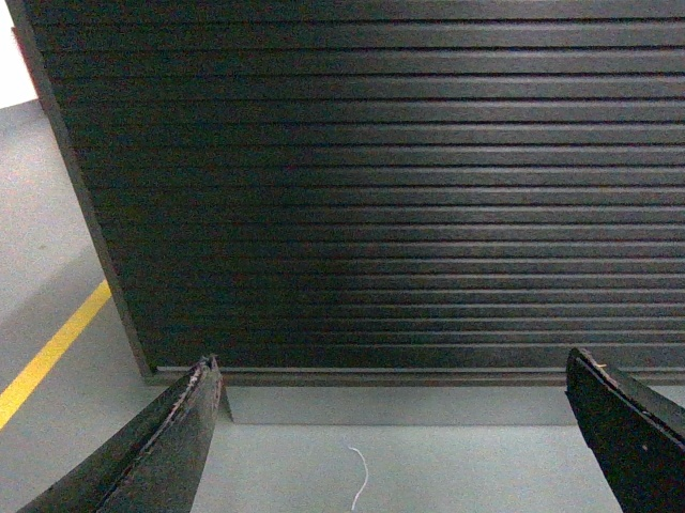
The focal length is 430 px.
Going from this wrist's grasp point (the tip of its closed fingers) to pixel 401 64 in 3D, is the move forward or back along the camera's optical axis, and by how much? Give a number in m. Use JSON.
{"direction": "forward", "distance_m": 0.306}

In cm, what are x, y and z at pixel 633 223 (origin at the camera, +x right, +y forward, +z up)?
(32.1, 49.0, 4.9)

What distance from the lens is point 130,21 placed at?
393mm

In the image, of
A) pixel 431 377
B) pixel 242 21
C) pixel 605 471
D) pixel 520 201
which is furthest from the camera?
pixel 431 377

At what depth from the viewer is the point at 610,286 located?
1.761 ft

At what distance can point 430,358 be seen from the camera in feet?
1.987

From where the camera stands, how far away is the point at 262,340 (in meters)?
0.589

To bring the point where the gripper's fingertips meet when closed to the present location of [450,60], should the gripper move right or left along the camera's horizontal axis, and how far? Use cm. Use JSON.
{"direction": "right", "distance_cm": 8.3}

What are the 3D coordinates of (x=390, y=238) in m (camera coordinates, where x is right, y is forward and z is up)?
(0.044, 0.504, 0.032)

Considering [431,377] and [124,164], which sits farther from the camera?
[431,377]

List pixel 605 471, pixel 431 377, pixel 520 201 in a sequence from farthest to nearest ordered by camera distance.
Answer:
1. pixel 431 377
2. pixel 520 201
3. pixel 605 471

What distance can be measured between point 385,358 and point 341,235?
0.675ft

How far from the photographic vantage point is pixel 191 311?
567mm

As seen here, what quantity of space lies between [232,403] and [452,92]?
55.0cm

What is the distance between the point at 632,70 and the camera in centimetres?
40.6

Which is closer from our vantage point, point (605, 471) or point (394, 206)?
point (605, 471)

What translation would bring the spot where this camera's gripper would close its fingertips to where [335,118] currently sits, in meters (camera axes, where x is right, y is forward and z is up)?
(-0.025, 0.331, 0.171)

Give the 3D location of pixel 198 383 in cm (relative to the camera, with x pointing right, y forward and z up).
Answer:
(-3.1, 8.8, -2.4)

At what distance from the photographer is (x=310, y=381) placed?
2.100ft

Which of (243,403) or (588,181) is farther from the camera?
(243,403)

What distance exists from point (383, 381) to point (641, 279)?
1.195 ft

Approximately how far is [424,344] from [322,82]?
0.358m

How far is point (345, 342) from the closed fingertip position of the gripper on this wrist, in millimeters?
497

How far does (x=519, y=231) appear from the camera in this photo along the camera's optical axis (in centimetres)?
49.6

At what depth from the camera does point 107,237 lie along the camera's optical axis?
19.97 inches

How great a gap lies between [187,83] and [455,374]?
50.2 cm

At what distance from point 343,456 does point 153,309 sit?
1.207 feet
